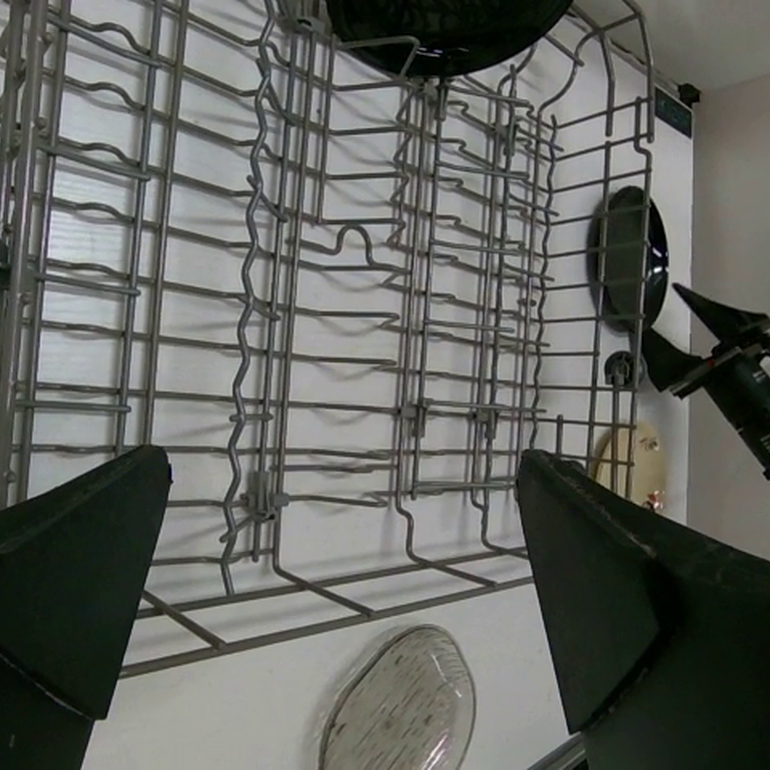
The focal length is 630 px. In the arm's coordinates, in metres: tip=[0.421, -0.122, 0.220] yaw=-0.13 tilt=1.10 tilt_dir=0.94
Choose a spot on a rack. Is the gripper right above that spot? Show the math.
Rack: pixel (265, 257)
Going straight down, the gripper lands at: (59, 429)
Gap right in the image ≈ 0.113 m
Gap up in the image ≈ 0.099 m
Image right, in the arm's axes = (cos(yaw), sin(yaw)) = (cos(-0.13), sin(-0.13)) = (0.992, -0.130)
Image up, in the arm's axes = (-sin(yaw), cos(yaw)) = (0.130, 0.992)
Move = gap right · image right + gap up · image up = 0.113 · (0.992, -0.130) + 0.099 · (0.130, 0.992) = (0.125, 0.084) m
New position = tip + move = (0.421, -0.122) + (0.125, 0.084) = (0.546, -0.038) m
Distance to move = √(0.125² + 0.084²) = 0.151 m
Lined up (within 0.02 m)? 0.151 ≥ 0.02, so no
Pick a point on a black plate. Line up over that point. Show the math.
Black plate: pixel (467, 36)
Going straight down, the gripper lands at: (59, 429)
Gap right in the image ≈ 0.220 m
Gap up in the image ≈ 0.246 m
Image right, in the arm's axes = (cos(yaw), sin(yaw)) = (cos(-0.13), sin(-0.13)) = (0.992, -0.130)
Image up, in the arm's axes = (-sin(yaw), cos(yaw)) = (0.130, 0.992)
Move = gap right · image right + gap up · image up = 0.220 · (0.992, -0.130) + 0.246 · (0.130, 0.992) = (0.250, 0.215) m
New position = tip + move = (0.421, -0.122) + (0.250, 0.215) = (0.671, 0.093) m
Distance to move = √(0.250² + 0.215²) = 0.330 m
Already lined up (within 0.02 m)? 0.330 ≥ 0.02, so no
